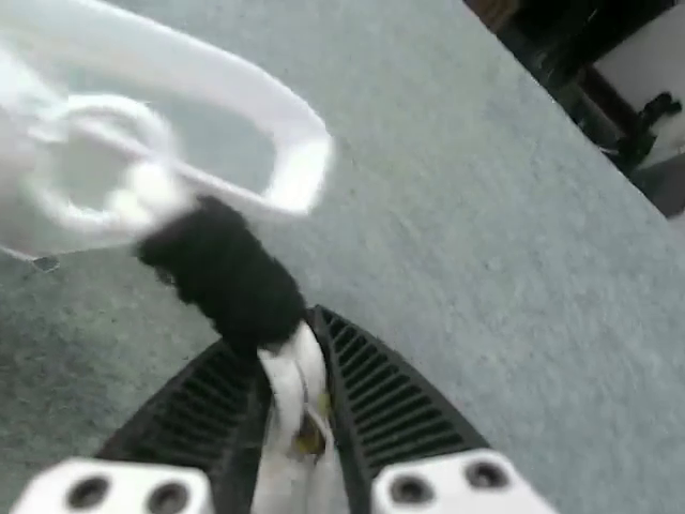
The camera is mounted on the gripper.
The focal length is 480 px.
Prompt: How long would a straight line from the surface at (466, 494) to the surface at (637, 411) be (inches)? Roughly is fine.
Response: 15

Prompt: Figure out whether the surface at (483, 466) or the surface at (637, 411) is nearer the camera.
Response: surface at (483, 466)

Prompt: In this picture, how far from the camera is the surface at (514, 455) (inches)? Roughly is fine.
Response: 13

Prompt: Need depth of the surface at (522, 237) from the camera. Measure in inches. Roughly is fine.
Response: 16

